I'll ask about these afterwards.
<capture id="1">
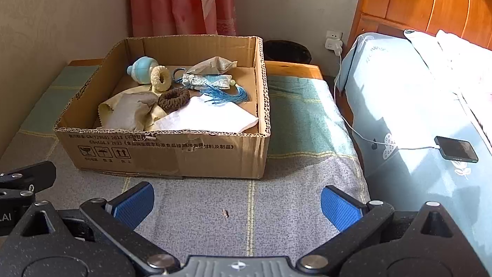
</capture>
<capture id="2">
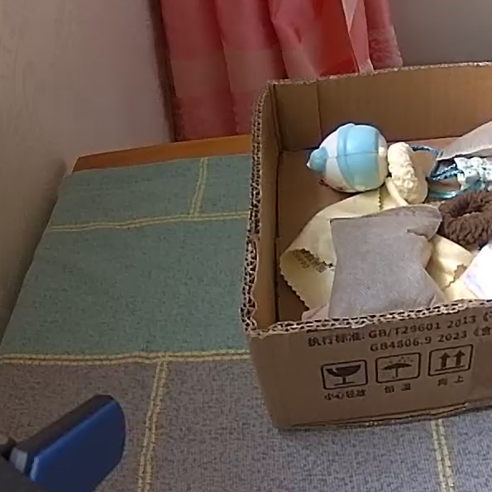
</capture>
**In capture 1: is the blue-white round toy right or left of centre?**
Left

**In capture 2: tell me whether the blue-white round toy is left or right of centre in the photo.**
Right

